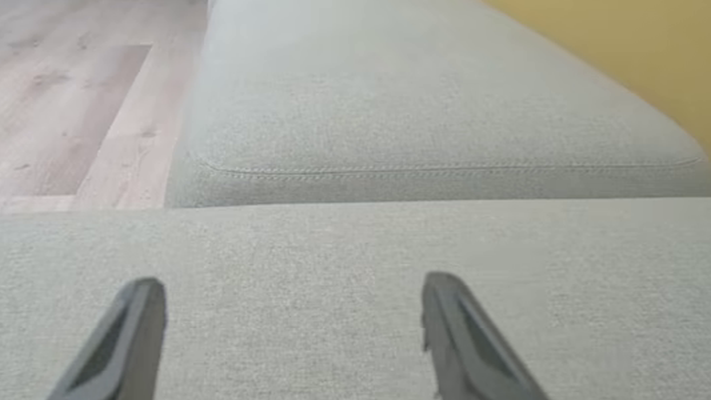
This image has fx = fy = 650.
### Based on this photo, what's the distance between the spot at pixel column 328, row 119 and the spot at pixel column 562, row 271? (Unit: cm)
approximately 35.0 cm

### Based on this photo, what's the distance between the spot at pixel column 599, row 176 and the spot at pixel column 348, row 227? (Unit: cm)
approximately 32.6 cm

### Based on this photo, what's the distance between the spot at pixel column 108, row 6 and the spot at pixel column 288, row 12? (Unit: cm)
approximately 227.6 cm

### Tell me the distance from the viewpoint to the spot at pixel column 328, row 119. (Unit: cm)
approximately 67.4 cm

